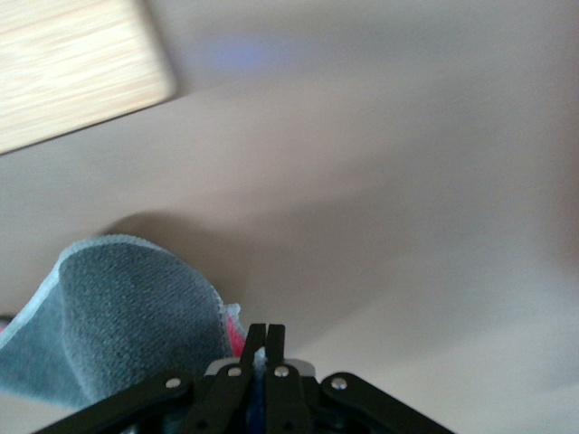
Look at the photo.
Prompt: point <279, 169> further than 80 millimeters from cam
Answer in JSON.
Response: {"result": true}

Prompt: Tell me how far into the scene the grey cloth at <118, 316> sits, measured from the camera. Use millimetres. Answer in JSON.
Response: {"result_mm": 150}

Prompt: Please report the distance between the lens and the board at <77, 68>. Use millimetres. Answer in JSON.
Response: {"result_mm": 137}

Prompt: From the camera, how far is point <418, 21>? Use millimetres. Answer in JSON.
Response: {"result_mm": 157}

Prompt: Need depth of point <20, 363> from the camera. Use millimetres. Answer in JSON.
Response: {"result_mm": 186}

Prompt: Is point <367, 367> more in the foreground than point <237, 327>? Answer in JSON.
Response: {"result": false}

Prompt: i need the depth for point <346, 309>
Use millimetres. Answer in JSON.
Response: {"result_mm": 232}

